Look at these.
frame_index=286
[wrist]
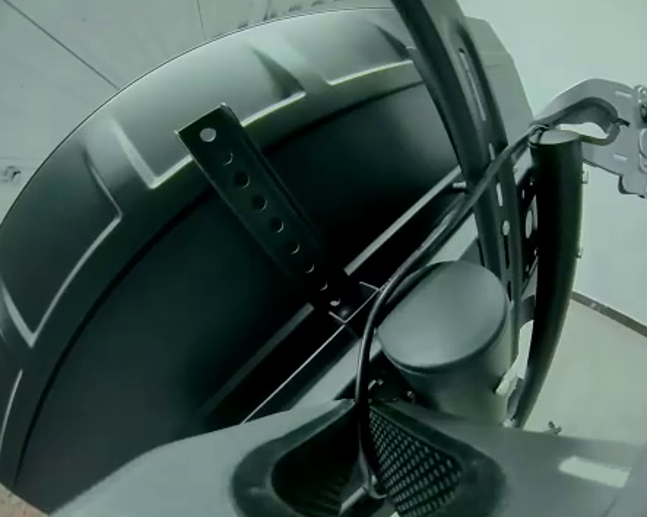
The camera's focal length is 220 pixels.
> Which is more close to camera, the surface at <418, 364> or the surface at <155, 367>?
the surface at <418, 364>
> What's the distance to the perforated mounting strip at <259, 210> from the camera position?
121 mm
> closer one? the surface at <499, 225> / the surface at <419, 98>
the surface at <499, 225>
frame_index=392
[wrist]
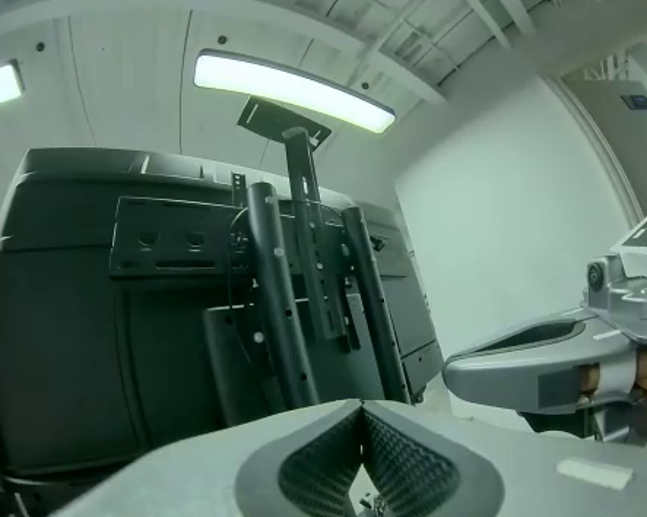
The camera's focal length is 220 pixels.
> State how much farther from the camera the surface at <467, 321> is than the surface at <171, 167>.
821 mm
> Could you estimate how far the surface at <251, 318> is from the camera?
353 mm
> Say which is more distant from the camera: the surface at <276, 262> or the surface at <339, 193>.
the surface at <339, 193>
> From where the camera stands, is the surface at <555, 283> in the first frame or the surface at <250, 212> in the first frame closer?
the surface at <250, 212> in the first frame
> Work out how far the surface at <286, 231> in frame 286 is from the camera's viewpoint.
129 mm
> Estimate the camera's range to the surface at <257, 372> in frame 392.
322 mm
